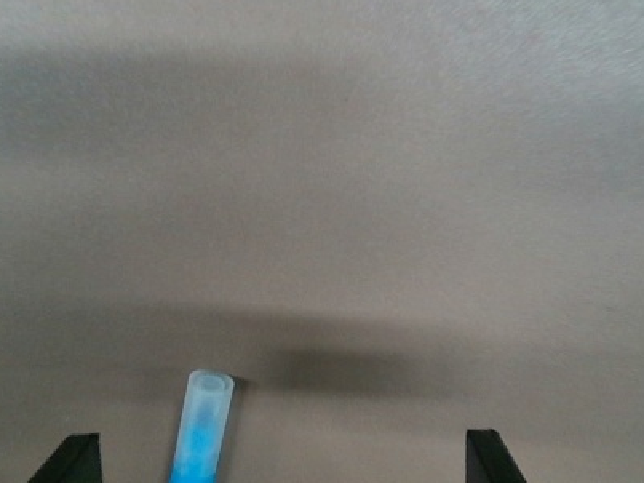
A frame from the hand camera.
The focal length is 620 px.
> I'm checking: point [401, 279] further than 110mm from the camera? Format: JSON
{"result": true}
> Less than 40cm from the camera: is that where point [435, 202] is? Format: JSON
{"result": true}
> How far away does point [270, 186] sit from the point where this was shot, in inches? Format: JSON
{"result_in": 7.7}
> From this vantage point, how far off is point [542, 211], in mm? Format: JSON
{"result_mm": 196}
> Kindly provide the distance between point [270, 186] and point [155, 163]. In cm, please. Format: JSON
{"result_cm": 3.7}
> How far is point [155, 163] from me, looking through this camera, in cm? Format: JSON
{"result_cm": 19.6}
